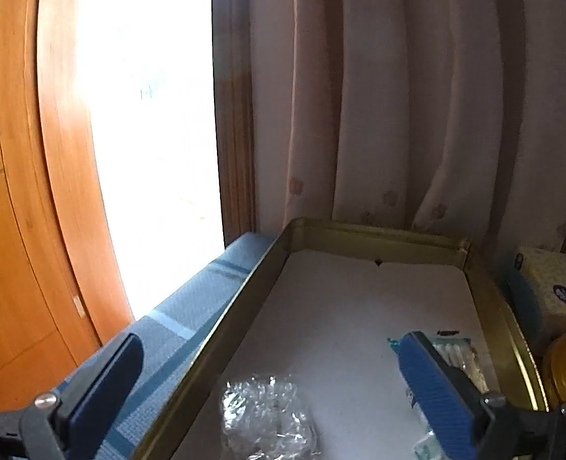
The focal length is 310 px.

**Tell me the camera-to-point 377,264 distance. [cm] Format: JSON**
{"estimate_cm": 31.3}

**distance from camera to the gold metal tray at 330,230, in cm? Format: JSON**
{"estimate_cm": 31.9}

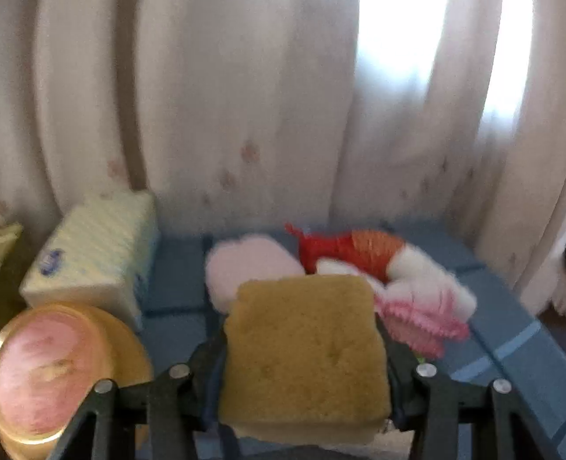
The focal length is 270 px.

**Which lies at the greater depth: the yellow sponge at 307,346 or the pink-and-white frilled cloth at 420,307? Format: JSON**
{"estimate": "pink-and-white frilled cloth"}

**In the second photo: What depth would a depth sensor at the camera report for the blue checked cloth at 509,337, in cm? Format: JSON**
{"estimate_cm": 16.8}

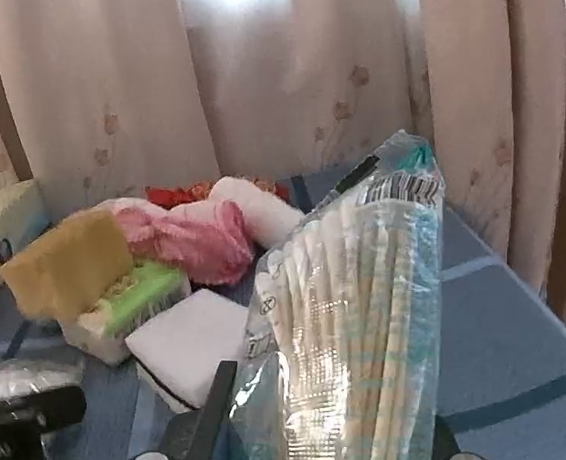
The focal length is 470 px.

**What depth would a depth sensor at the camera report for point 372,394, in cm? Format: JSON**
{"estimate_cm": 8.4}

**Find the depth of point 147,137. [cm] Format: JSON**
{"estimate_cm": 42.7}

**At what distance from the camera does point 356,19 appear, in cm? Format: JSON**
{"estimate_cm": 38.4}

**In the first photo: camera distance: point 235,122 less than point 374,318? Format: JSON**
{"estimate": false}

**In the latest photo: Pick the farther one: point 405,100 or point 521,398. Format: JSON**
{"estimate": "point 405,100"}

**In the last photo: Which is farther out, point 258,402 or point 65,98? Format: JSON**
{"estimate": "point 65,98"}

